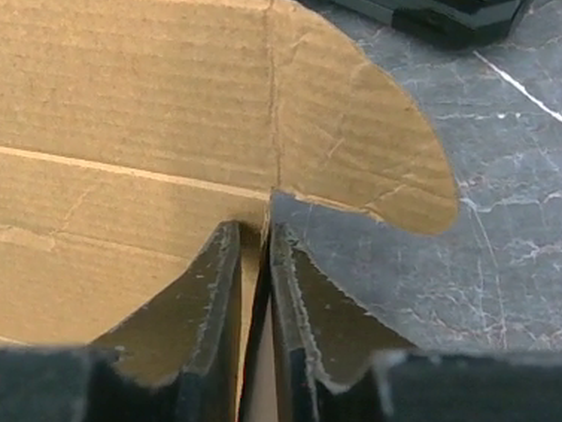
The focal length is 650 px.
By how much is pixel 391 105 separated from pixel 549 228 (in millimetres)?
173

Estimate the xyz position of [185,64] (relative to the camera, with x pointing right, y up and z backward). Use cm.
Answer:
(-1.8, 2.8, -12.2)

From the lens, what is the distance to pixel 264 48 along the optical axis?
0.382 feet

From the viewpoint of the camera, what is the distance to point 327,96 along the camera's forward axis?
12.2cm

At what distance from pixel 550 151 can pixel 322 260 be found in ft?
0.358

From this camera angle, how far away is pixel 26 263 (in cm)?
18.5

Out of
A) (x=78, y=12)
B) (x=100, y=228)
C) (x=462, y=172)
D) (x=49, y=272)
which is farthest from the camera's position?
(x=462, y=172)

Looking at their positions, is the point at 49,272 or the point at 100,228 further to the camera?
the point at 49,272

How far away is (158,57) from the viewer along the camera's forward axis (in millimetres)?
123

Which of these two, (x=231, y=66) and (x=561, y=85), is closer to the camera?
(x=231, y=66)

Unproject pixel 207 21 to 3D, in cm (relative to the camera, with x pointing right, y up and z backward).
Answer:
(-1.3, 3.5, -11.5)

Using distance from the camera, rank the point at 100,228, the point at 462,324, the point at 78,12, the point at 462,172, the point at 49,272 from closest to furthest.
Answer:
1. the point at 78,12
2. the point at 100,228
3. the point at 49,272
4. the point at 462,324
5. the point at 462,172

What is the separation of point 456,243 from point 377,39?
0.355 ft

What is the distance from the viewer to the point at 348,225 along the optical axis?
0.279 metres

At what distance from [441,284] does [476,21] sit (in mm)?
108

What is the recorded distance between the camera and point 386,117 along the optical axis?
0.124m

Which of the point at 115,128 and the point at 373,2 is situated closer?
the point at 115,128

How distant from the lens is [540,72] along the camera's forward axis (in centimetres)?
29.4

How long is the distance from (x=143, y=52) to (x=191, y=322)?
5.9cm

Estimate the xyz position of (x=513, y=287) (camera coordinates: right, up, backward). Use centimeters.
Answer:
(9.2, -3.0, -26.1)

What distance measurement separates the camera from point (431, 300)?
264mm

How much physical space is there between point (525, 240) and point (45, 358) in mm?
259

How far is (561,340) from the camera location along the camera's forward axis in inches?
9.93
